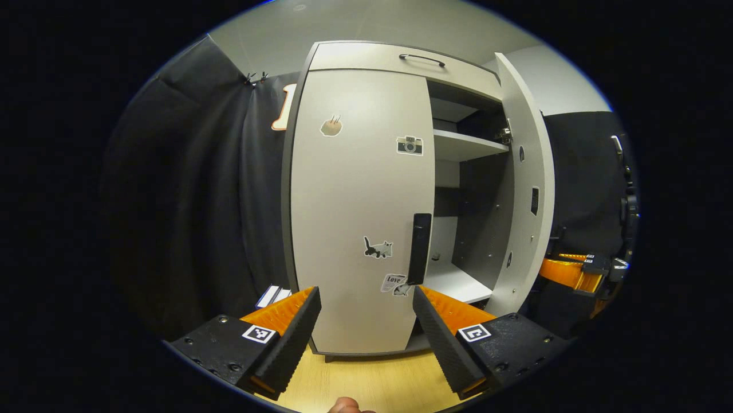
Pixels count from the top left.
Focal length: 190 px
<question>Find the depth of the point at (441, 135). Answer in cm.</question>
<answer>Looks like 31.9 cm.</answer>
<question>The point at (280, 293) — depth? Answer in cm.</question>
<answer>Estimated at 52.8 cm.</answer>
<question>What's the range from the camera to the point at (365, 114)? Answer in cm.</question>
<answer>About 27.5 cm.</answer>
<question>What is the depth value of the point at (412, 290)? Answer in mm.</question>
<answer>327 mm, roughly.</answer>
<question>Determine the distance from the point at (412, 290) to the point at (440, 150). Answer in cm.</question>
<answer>Just about 39.6 cm.</answer>
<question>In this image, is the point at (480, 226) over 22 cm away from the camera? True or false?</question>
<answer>True.</answer>
